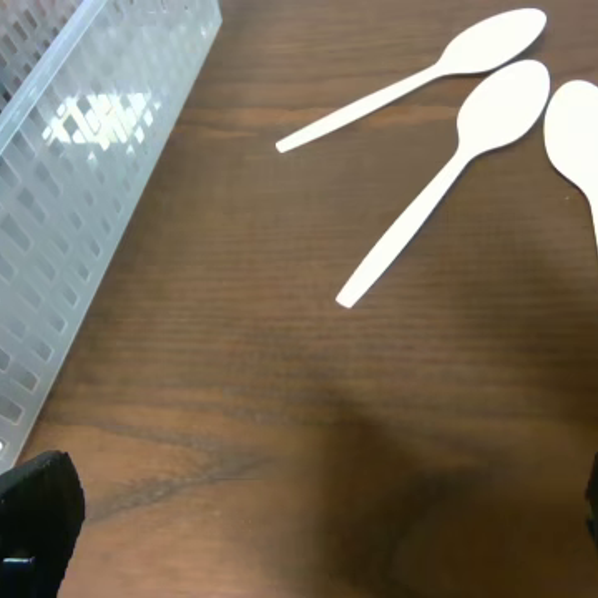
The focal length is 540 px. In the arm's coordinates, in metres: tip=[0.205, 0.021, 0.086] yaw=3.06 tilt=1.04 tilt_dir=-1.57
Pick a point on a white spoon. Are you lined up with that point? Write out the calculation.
White spoon: at (489, 44)
Where the gripper would land if it went straight down: (369, 574)
Offset right in the image ≈ 0.083 m
Offset up in the image ≈ 0.273 m
Image right, in the arm's axes = (cos(yaw), sin(yaw)) = (cos(3.06), sin(3.06)) = (-0.997, 0.082)
Image up, in the arm's axes = (-sin(yaw), cos(yaw)) = (-0.082, -0.997)
Move = offset right × image right + offset up × image up = 0.083 × (-0.997, 0.082) + 0.273 × (-0.082, -0.997) = (-0.105, -0.265) m
New position = tip + move = (0.205, 0.021) + (-0.105, -0.265) = (0.100, -0.244) m
Length of the move = √((-0.105)² + (-0.265)²) = 0.285 m
Lined up (within 0.02 m)? 0.285 ≥ 0.02, so no
